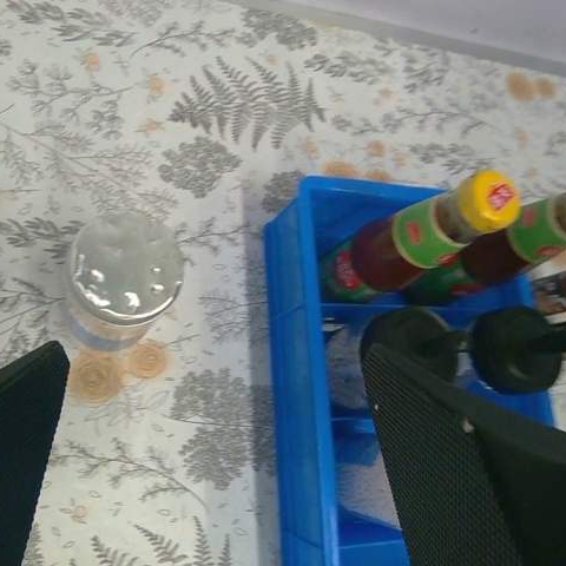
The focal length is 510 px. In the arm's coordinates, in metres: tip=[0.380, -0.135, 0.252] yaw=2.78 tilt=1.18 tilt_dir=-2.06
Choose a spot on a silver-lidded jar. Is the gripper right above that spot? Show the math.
Silver-lidded jar: pixel (126, 260)
Where the gripper would land: (123, 403)
Gap right in the picture ~ -0.019 m
Gap up in the picture ~ 0.059 m
Picture right, in the arm's axes = (cos(yaw), sin(yaw)) = (cos(2.78), sin(2.78)) = (-0.935, 0.354)
Picture up, in the arm's axes = (-sin(yaw), cos(yaw)) = (-0.354, -0.935)
Move = gap right * picture right + gap up * picture up = -0.019 * (-0.935, 0.354) + 0.059 * (-0.354, -0.935) = (-0.003, -0.062) m
Goal = tip + move = (0.380, -0.135) + (-0.003, -0.062) = (0.377, -0.197) m
Distance to move = sqrt((-0.003)**2 + (-0.062)**2) = 0.062 m
Lined up (within 0.02 m)? 0.062 >= 0.02, so no
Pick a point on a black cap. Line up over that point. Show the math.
Black cap: pixel (518, 370)
Where the gripper would land: (123, 403)
Gap right in the picture ~ 0.248 m
Gap up in the picture ~ 0.019 m
Picture right, in the arm's axes = (cos(yaw), sin(yaw)) = (cos(2.78), sin(2.78)) = (-0.935, 0.354)
Picture up, in the arm's axes = (-sin(yaw), cos(yaw)) = (-0.354, -0.935)
Move = gap right * picture right + gap up * picture up = 0.248 * (-0.935, 0.354) + 0.019 * (-0.354, -0.935) = (-0.239, 0.070) m
Goal = tip + move = (0.380, -0.135) + (-0.239, 0.070) = (0.141, -0.065) m
Distance to move = sqrt((-0.239)**2 + 0.070**2) = 0.249 m
Already lined up (within 0.02 m)? 0.249 >= 0.02, so no
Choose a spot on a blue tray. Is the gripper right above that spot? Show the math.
Blue tray: pixel (327, 537)
Where the gripper would land: (123, 403)
Gap right in the picture ~ 0.118 m
Gap up in the picture ~ -0.083 m
Picture right, in the arm's axes = (cos(yaw), sin(yaw)) = (cos(2.78), sin(2.78)) = (-0.935, 0.354)
Picture up, in the arm's axes = (-sin(yaw), cos(yaw)) = (-0.354, -0.935)
Move = gap right * picture right + gap up * picture up = 0.118 * (-0.935, 0.354) + (-0.083) * (-0.354, -0.935) = (-0.081, 0.119) m
Goal = tip + move = (0.380, -0.135) + (-0.081, 0.119) = (0.299, -0.016) m
Distance to move = sqrt((-0.081)**2 + 0.119**2) = 0.144 m
Lined up (within 0.02 m)? 0.144 >= 0.02, so no
